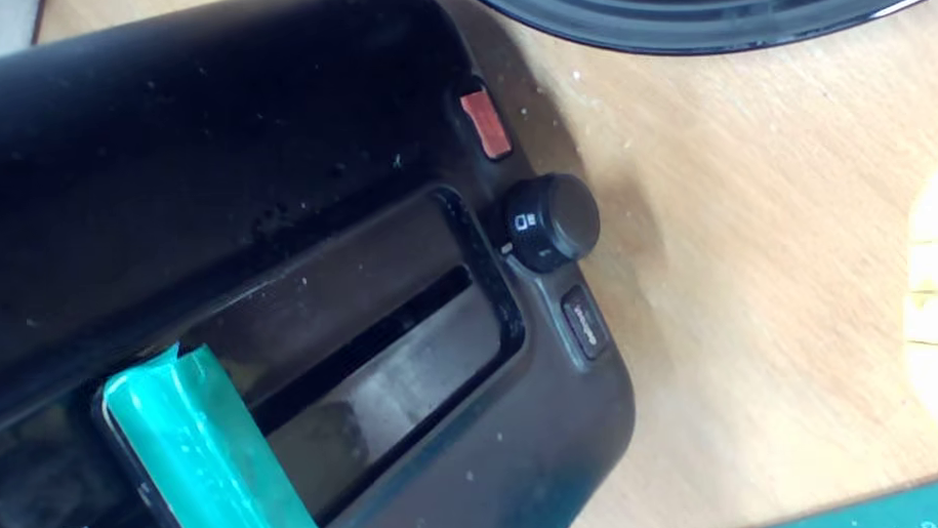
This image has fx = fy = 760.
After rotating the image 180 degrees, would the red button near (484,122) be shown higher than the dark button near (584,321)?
No.

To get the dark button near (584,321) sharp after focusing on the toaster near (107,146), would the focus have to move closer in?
No.

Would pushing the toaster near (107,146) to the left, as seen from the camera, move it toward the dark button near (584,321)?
No.

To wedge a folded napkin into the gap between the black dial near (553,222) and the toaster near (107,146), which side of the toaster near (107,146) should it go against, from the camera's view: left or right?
Right.

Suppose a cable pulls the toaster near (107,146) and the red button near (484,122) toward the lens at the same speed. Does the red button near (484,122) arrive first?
No.

